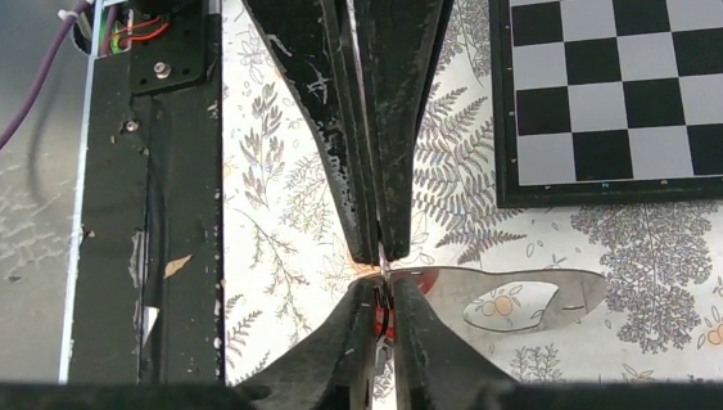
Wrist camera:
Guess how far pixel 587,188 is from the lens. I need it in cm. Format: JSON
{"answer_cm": 35.0}
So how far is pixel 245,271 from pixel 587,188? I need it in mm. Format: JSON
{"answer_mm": 245}
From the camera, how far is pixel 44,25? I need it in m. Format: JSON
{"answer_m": 0.553}
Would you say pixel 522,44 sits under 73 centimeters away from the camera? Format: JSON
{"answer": true}
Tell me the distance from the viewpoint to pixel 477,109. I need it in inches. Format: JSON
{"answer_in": 16.2}
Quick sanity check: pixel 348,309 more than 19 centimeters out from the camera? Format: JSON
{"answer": false}
